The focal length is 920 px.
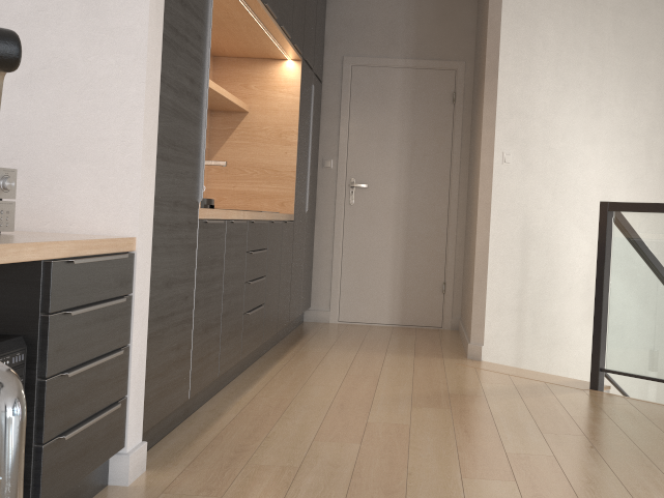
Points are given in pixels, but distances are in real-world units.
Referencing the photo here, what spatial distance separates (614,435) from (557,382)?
4.05 feet

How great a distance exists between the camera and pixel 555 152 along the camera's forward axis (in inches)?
237

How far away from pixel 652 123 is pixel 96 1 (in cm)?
503

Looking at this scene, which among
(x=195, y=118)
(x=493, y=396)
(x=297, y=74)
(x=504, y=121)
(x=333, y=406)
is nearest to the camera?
(x=195, y=118)

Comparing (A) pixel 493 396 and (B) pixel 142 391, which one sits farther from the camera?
(A) pixel 493 396

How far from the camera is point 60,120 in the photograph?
2.82 m

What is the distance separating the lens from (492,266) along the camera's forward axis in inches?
224

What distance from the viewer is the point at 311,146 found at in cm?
673

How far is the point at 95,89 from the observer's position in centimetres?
280

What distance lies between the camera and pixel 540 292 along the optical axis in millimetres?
5998

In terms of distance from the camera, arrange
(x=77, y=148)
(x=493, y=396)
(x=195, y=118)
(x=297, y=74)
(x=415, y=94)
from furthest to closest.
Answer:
1. (x=415, y=94)
2. (x=297, y=74)
3. (x=493, y=396)
4. (x=195, y=118)
5. (x=77, y=148)

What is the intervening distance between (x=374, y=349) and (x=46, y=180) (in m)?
3.46

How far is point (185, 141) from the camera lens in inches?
130

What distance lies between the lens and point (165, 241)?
311 centimetres

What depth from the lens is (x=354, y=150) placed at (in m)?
7.31

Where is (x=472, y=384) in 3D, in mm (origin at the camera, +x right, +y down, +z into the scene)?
(744, 715, 4825)

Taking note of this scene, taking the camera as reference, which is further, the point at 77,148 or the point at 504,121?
the point at 504,121

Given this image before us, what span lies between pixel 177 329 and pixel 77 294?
1003 millimetres

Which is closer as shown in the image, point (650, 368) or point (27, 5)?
point (27, 5)

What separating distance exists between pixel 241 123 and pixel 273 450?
129 inches

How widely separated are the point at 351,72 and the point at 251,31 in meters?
2.18

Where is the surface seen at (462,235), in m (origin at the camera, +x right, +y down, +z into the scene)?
(1.04, -0.11, 7.25)

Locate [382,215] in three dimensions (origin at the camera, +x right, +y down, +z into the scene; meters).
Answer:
(0.41, -0.26, 7.30)
